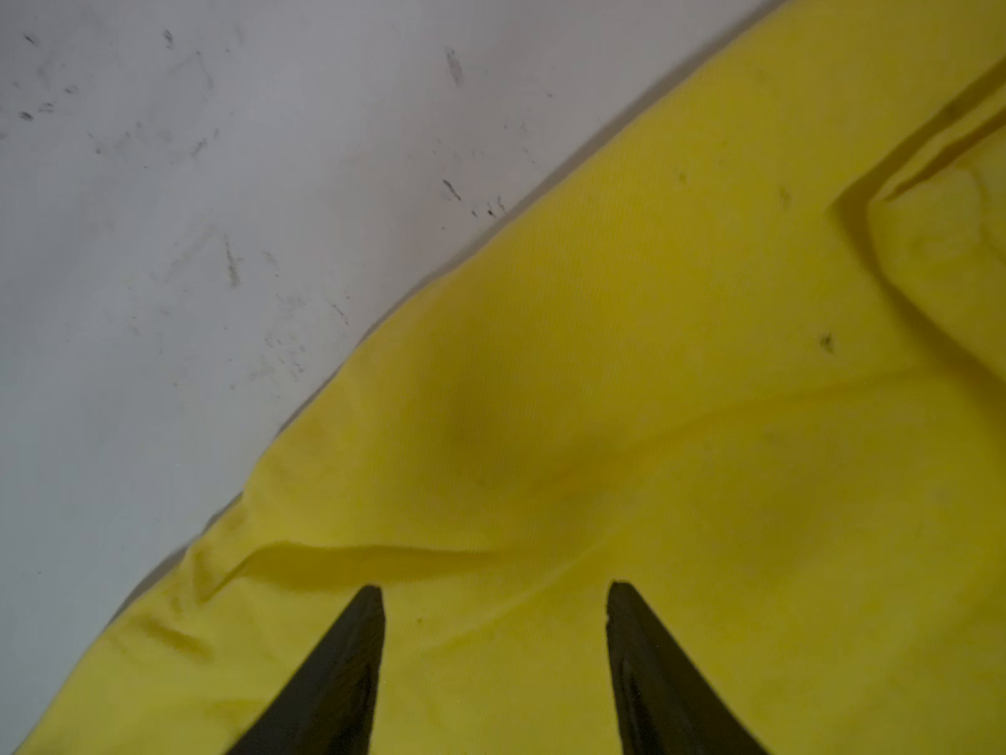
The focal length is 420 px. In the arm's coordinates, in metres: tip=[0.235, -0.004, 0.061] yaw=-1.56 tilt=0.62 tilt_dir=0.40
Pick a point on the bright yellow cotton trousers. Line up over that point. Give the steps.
Bright yellow cotton trousers: pixel (734, 391)
Spot straight below the gripper: (529, 546)
Error right in the image ≈ 0.064 m
Error up in the image ≈ 0.049 m
Image right, in the arm's axes = (cos(yaw), sin(yaw)) = (cos(-1.56), sin(-1.56)) = (0.011, -1.000)
Image up, in the arm's axes = (-sin(yaw), cos(yaw)) = (1.000, 0.011)
Move = error right * image right + error up * image up = 0.064 * (0.011, -1.000) + 0.049 * (1.000, 0.011) = (0.050, -0.063) m
Target = tip + move = (0.235, -0.004) + (0.050, -0.063) = (0.285, -0.067) m
Length of the move = sqrt(0.050^2 + (-0.063)^2) = 0.080 m
Lined up before moving (within 0.02 m)? 0.080 >= 0.02, so no
